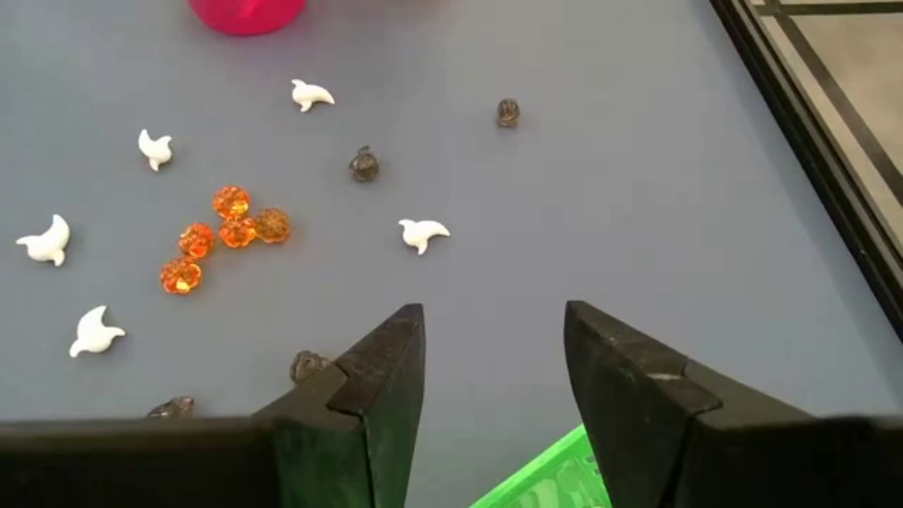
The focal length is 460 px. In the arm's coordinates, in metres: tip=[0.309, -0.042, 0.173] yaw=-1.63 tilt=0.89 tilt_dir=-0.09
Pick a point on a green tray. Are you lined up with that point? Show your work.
Green tray: at (566, 484)
Going straight down, the gripper lands at: (454, 443)
Gap right in the picture ≈ 0.061 m
Gap up in the picture ≈ -0.020 m
Picture right, in the arm's axes = (cos(yaw), sin(yaw)) = (cos(-1.63), sin(-1.63)) = (-0.059, -0.998)
Picture up, in the arm's axes = (-sin(yaw), cos(yaw)) = (0.998, -0.059)
Move = gap right × picture right + gap up × picture up = 0.061 × (-0.059, -0.998) + (-0.020) × (0.998, -0.059) = (-0.024, -0.060) m
New position = tip + move = (0.309, -0.042) + (-0.024, -0.060) = (0.285, -0.102) m
Distance to move = √((-0.024)² + (-0.060)²) = 0.065 m
Lined up (within 0.02 m)? 0.065 ≥ 0.02, so no
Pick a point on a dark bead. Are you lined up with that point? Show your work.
Dark bead: at (364, 164)
Going straight down, the gripper lands at: (454, 443)
Gap right in the picture ≈ -0.065 m
Gap up in the picture ≈ 0.182 m
Picture right, in the arm's axes = (cos(yaw), sin(yaw)) = (cos(-1.63), sin(-1.63)) = (-0.059, -0.998)
Picture up, in the arm's axes = (-sin(yaw), cos(yaw)) = (0.998, -0.059)
Move = gap right × picture right + gap up × picture up = -0.065 × (-0.059, -0.998) + 0.182 × (0.998, -0.059) = (0.185, 0.054) m
New position = tip + move = (0.309, -0.042) + (0.185, 0.054) = (0.494, 0.012) m
Distance to move = √(0.185² + 0.054²) = 0.193 m
Lined up (within 0.02 m)? 0.193 ≥ 0.02, so no
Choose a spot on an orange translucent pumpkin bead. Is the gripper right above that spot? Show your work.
Orange translucent pumpkin bead: at (230, 198)
Going straight down, the gripper lands at: (454, 443)
Gap right in the picture ≈ -0.154 m
Gap up in the picture ≈ 0.151 m
Picture right, in the arm's axes = (cos(yaw), sin(yaw)) = (cos(-1.63), sin(-1.63)) = (-0.059, -0.998)
Picture up, in the arm's axes = (-sin(yaw), cos(yaw)) = (0.998, -0.059)
Move = gap right × picture right + gap up × picture up = -0.154 × (-0.059, -0.998) + 0.151 × (0.998, -0.059) = (0.160, 0.145) m
New position = tip + move = (0.309, -0.042) + (0.160, 0.145) = (0.469, 0.103) m
Distance to move = √(0.160² + 0.145²) = 0.216 m
Lined up (within 0.02 m)? 0.216 ≥ 0.02, so no
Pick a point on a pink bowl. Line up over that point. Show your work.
Pink bowl: at (249, 23)
Going straight down, the gripper lands at: (454, 443)
Gap right in the picture ≈ -0.177 m
Gap up in the picture ≈ 0.325 m
Picture right, in the arm's axes = (cos(yaw), sin(yaw)) = (cos(-1.63), sin(-1.63)) = (-0.059, -0.998)
Picture up, in the arm's axes = (-sin(yaw), cos(yaw)) = (0.998, -0.059)
Move = gap right × picture right + gap up × picture up = -0.177 × (-0.059, -0.998) + 0.325 × (0.998, -0.059) = (0.335, 0.157) m
New position = tip + move = (0.309, -0.042) + (0.335, 0.157) = (0.644, 0.115) m
Distance to move = √(0.335² + 0.157²) = 0.370 m
Lined up to begin with (within 0.02 m)? 0.370 ≥ 0.02, so no
